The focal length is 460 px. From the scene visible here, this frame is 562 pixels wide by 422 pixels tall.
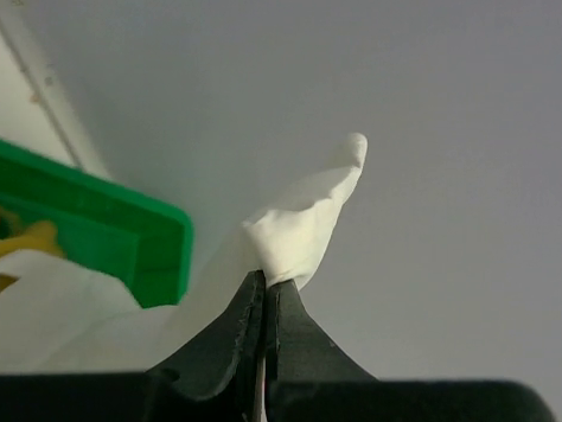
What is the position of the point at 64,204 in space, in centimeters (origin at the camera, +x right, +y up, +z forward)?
(-16.7, 0.5, 36.4)

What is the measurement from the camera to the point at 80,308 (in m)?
0.327

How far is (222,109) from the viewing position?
362 millimetres

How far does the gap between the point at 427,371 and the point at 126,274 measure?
27.6 cm

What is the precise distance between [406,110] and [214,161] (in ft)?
0.543

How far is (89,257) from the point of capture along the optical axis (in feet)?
1.284

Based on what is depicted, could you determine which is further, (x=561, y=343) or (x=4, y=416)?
(x=561, y=343)

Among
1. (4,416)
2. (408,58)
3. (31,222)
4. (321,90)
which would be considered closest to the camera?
(4,416)

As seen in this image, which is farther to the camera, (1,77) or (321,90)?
(1,77)

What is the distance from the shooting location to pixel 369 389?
34mm

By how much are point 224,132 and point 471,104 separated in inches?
7.33

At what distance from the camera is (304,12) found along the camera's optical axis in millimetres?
301

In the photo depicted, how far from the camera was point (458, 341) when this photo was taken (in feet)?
1.191

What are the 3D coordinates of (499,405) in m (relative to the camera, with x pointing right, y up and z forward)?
(0.016, -0.014, 0.033)

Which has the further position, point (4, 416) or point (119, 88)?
point (119, 88)

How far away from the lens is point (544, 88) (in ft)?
0.853

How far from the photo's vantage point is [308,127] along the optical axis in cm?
33.7

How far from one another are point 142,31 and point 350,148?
0.270 m

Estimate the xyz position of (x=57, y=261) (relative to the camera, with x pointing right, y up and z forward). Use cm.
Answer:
(-15.1, -3.4, 31.9)

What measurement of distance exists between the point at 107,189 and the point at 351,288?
8.22 inches

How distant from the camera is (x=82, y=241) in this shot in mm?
389

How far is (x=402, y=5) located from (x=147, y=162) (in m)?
0.256

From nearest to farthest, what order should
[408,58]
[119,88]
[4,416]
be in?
[4,416] → [408,58] → [119,88]
